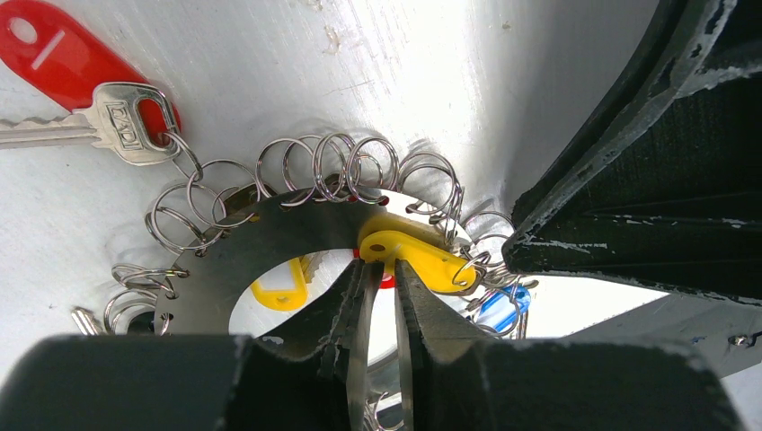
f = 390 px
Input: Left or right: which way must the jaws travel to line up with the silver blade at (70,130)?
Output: Left
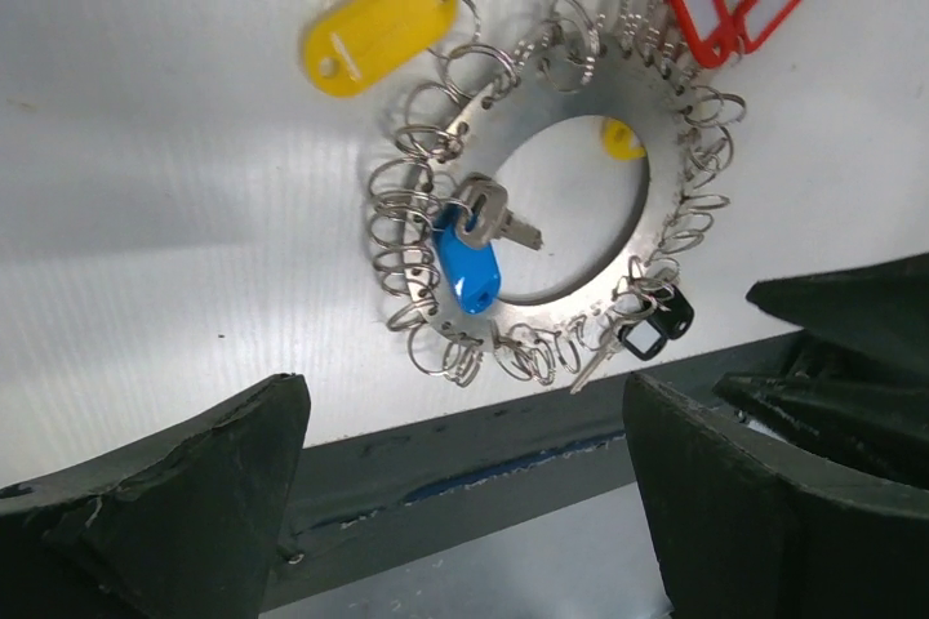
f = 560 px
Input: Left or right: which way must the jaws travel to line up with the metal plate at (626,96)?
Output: Right
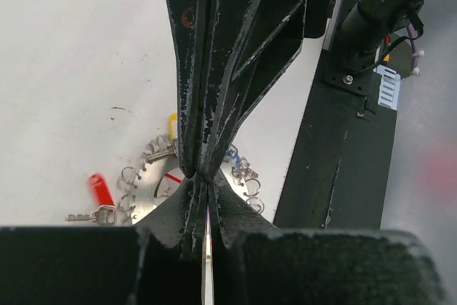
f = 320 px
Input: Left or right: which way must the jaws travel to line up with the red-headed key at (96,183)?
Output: Left
